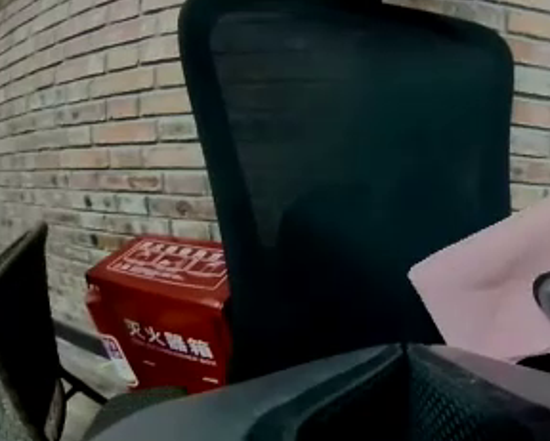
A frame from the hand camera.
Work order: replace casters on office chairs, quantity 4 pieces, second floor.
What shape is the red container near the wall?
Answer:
It is a rectangular box.
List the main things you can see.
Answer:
Brick wall, mesh chair back, red box, pink object
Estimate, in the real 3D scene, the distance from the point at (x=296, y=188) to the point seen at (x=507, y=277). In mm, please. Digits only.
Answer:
287
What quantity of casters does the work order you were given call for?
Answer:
The work order calls for 4 pieces.
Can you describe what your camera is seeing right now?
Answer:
A dark mesh chair back stands in front of a light brick wall, with a red box bearing white Chinese characters to its left. A pink object juts in from the right, and dark grey and black parts fill the bottom edge. Part of another dark object, perhaps a chair, shows at the far left.
